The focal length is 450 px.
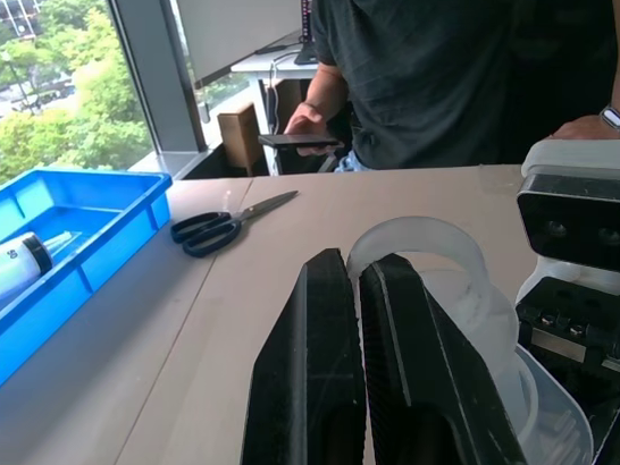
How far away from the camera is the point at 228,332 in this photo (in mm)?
384

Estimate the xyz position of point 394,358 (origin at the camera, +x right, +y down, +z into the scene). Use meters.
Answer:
(0.012, 0.018, 0.064)

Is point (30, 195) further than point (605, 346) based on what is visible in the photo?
Yes

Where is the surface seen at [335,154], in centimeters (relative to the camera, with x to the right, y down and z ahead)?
(5.5, -15.6, 92.4)

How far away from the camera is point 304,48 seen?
992mm

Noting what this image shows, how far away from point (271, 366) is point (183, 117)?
3.461 feet

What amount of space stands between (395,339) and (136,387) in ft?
1.078

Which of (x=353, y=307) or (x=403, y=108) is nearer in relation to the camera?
(x=353, y=307)

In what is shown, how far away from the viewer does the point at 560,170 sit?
0.506ft

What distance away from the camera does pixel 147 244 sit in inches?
20.71

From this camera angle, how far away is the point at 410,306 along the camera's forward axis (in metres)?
0.072

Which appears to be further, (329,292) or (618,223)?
(618,223)

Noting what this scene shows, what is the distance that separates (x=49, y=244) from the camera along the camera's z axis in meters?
0.510

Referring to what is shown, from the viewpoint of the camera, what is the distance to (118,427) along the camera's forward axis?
0.314 m

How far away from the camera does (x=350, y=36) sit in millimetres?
816

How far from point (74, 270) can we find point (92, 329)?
0.185 feet

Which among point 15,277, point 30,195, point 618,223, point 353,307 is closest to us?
point 353,307

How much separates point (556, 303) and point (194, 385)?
10.28 inches

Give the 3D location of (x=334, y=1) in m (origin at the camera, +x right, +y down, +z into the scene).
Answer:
(0.045, -0.412, 0.815)

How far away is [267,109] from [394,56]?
1.048 feet

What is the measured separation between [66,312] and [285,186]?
310 mm

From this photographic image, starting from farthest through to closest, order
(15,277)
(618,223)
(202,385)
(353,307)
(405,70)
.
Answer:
(405,70), (15,277), (202,385), (618,223), (353,307)

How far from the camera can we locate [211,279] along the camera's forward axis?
454 mm
